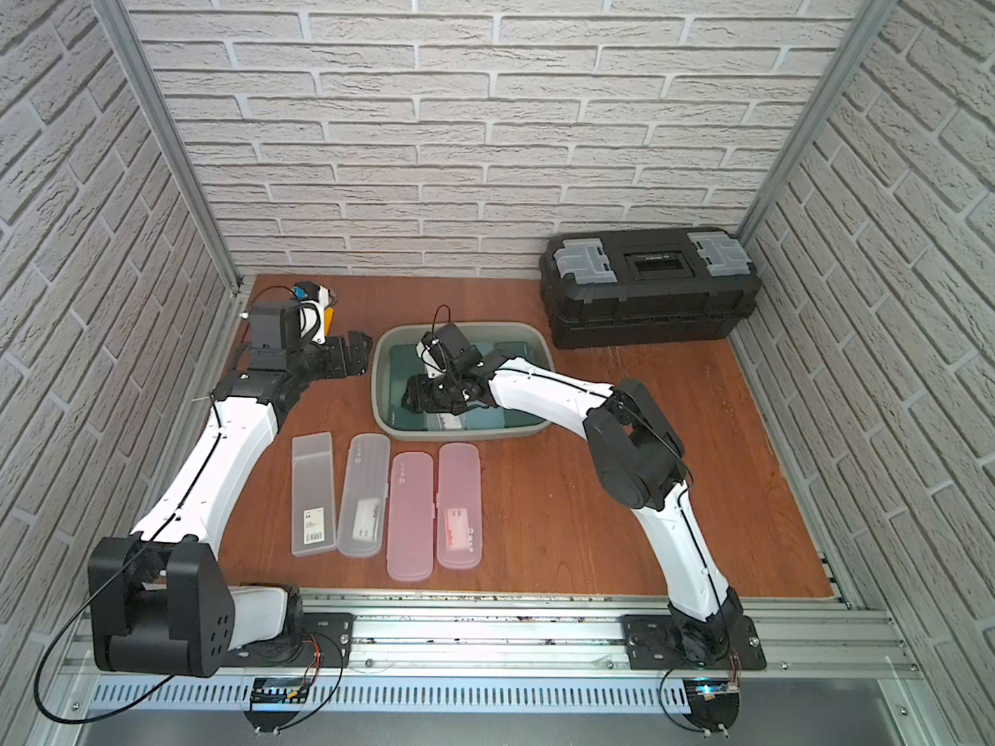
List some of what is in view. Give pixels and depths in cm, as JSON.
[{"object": "clear rounded pencil case", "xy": [364, 531], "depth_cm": 84.5}, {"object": "black plastic toolbox", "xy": [609, 290], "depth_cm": 98.6}, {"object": "clear rectangular pencil case", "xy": [313, 509], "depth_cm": 86.4}, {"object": "pink pencil case", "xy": [411, 542], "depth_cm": 84.1}]
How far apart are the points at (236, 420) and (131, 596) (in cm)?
17.7
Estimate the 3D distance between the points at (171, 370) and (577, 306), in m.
0.814
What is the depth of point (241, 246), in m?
1.191
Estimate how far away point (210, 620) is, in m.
0.419
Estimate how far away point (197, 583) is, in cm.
40.2
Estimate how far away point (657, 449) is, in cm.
59.0
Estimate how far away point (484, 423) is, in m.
0.974
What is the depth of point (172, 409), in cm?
102.0
